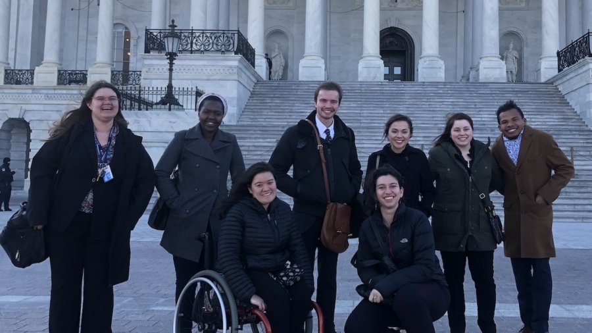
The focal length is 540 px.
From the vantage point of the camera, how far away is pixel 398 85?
22.7m

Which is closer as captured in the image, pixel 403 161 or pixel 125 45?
pixel 403 161

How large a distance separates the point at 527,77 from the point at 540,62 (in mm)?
6451

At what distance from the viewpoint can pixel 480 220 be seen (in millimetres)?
4707

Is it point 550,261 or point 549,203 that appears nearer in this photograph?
point 549,203

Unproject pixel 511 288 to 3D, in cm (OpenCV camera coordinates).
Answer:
(270, 153, 675)

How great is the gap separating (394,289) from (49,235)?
99.8 inches

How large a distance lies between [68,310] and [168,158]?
143 centimetres

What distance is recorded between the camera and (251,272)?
4043 mm

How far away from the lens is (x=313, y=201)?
4.54m

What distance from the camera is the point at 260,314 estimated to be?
3.72 metres

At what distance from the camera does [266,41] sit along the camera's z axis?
31.7 m

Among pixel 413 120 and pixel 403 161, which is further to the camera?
pixel 413 120

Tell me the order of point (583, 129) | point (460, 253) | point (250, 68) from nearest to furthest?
point (460, 253) → point (583, 129) → point (250, 68)

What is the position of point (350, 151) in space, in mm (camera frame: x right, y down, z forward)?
(481, -131, 4762)

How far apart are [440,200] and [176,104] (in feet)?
44.7

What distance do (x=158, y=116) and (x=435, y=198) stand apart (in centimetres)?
1301

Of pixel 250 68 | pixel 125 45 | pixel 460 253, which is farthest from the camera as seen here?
pixel 125 45

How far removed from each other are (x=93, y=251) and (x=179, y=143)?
118 centimetres

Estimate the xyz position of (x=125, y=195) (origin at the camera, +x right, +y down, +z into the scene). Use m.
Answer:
(-1.28, 0.21, 4.03)

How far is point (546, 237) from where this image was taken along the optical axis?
4.81 m

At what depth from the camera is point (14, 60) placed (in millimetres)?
28609

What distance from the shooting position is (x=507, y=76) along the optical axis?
29.2m
